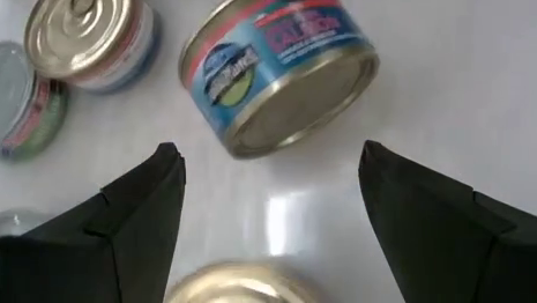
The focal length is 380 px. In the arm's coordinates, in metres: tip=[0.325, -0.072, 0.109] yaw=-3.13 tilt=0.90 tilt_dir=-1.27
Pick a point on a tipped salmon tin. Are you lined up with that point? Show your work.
Tipped salmon tin: pixel (277, 66)
Where the gripper would land if lowered straight down: (322, 224)
Offset right in the picture ≈ 0.000 m
Offset up in the picture ≈ 0.041 m
Picture right, in the arm's axes = (cos(yaw), sin(yaw)) = (cos(-3.13), sin(-3.13)) = (-1.000, -0.012)
Picture up, in the arm's axes = (-sin(yaw), cos(yaw)) = (0.012, -1.000)
Move = offset right × picture right + offset up × picture up = 0.000 × (-1.000, -0.012) + 0.041 × (0.012, -1.000) = (0.000, -0.041) m
Goal = tip + move = (0.325, -0.072) + (0.000, -0.041) = (0.325, -0.113) m
Distance to move = √(0.000² + (-0.041)²) = 0.041 m
Lined up (within 0.02 m)? 0.041 ≥ 0.02, so no
